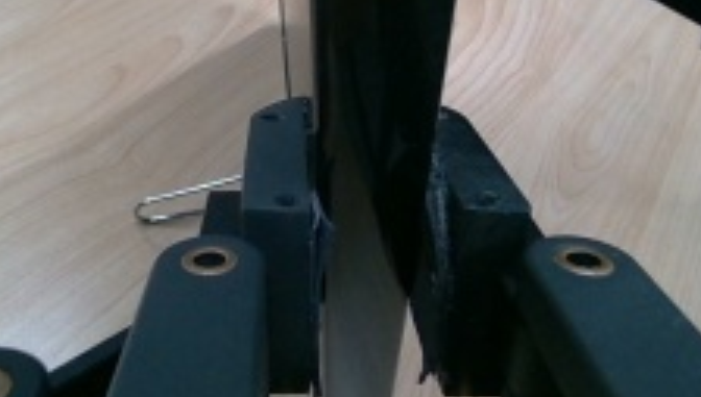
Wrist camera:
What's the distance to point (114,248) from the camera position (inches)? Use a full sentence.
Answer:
The depth of point (114,248) is 11.0 inches.
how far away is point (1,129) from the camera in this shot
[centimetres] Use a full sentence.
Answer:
The depth of point (1,129) is 29.5 centimetres.
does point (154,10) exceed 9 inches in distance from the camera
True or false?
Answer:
true
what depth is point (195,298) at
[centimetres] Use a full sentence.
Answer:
The distance between the lens and point (195,298) is 6.8 centimetres.
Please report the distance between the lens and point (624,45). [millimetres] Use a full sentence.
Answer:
Looking through the camera, point (624,45) is about 527 millimetres away.
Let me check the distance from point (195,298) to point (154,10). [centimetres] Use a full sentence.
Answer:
Between point (195,298) and point (154,10), the distance is 34.9 centimetres.
